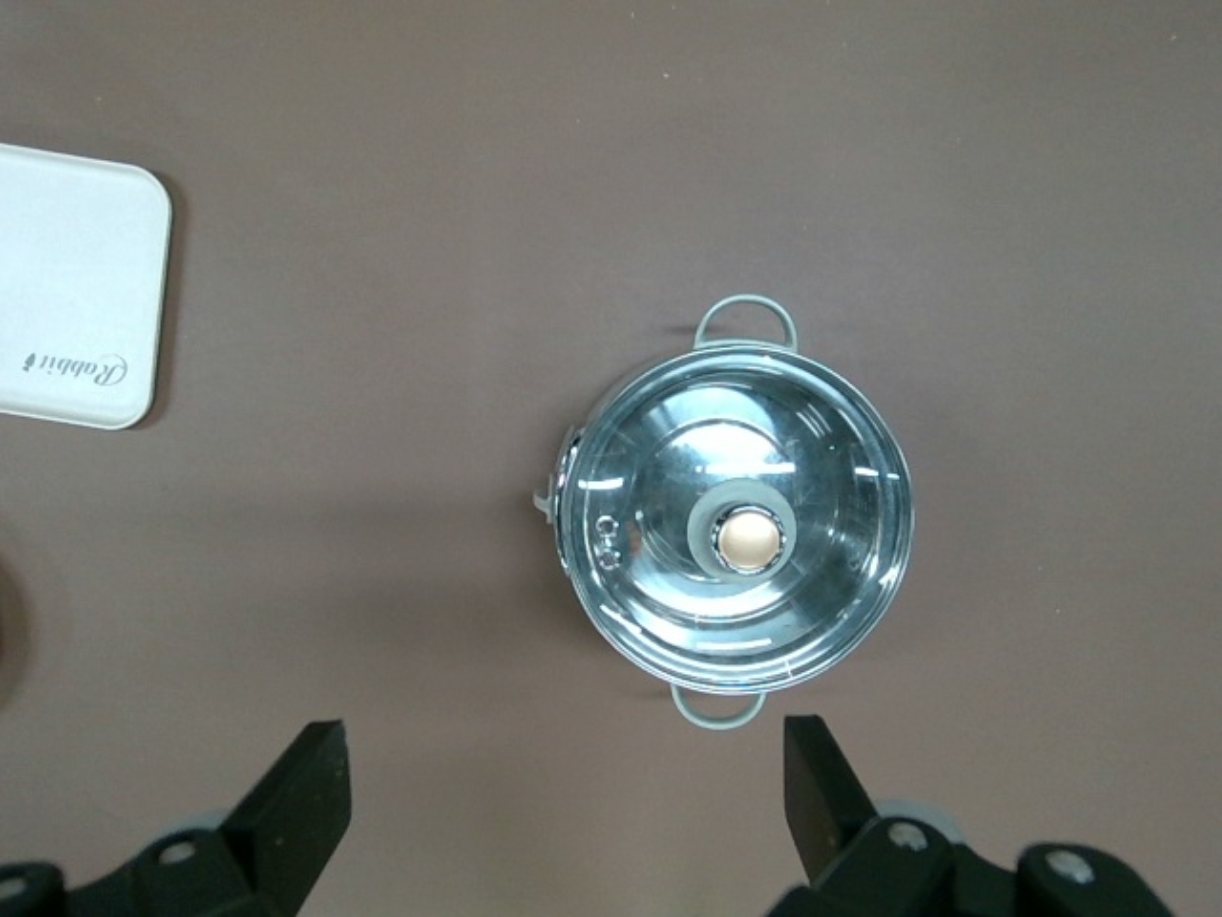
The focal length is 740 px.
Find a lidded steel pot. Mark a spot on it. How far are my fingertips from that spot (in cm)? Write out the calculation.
Where the fingertips would meet: pixel (567, 730), depth ≈ 16.4 cm
Lidded steel pot: pixel (734, 526), depth ≈ 45.7 cm
Ahead = object depth − fingertip depth = 45.7 − 16.4 = 29.3 cm
Right of the fingertips ≈ 8.4 cm
Down from the fingertips ≈ -2.0 cm
Straight-line distance = √(ahead² + right² + down²) = √(29.3² + 8.4² + (-2.0)²) = 30.5 cm
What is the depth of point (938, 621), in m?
0.646
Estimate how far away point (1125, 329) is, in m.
0.620
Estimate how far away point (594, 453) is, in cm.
52.3
